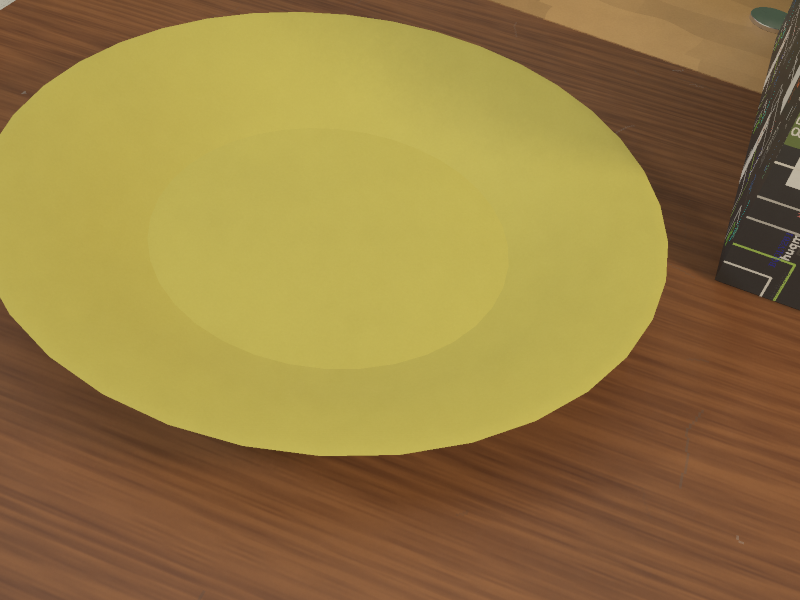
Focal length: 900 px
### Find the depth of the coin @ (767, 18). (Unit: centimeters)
37.0 cm.

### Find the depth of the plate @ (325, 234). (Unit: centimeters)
24.2 cm.

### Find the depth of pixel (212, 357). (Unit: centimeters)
20.2 cm.

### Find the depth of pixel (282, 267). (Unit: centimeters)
23.1 cm.

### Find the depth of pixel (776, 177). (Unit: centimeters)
22.5 cm.

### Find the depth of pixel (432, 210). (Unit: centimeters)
25.4 cm.

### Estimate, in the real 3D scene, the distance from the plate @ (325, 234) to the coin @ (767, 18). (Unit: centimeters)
23.6 cm.

